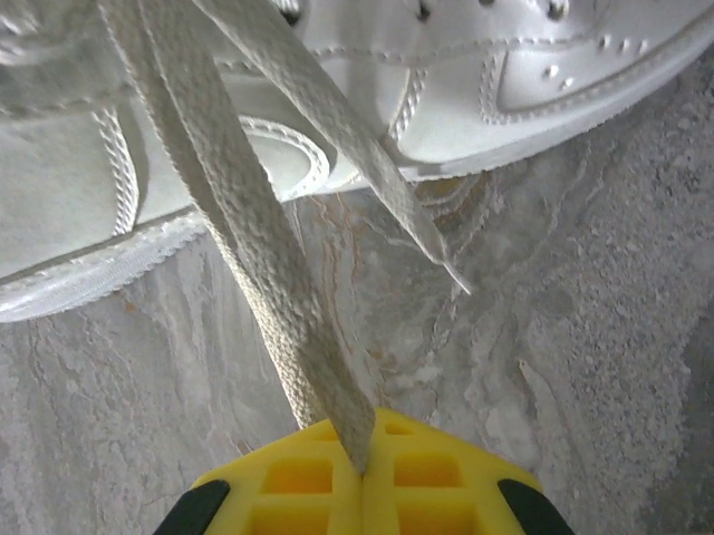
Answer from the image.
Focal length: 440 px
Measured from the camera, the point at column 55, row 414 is 16.7 cm away.
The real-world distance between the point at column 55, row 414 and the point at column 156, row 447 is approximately 4.2 cm.
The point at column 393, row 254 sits 15.7 cm from the camera.
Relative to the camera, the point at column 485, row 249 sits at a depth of 15.5 cm.
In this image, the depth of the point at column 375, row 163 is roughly 7.7 cm.
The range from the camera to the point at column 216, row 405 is 16.3 cm.
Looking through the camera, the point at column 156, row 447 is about 16.4 cm away.
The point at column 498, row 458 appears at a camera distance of 7.0 cm.
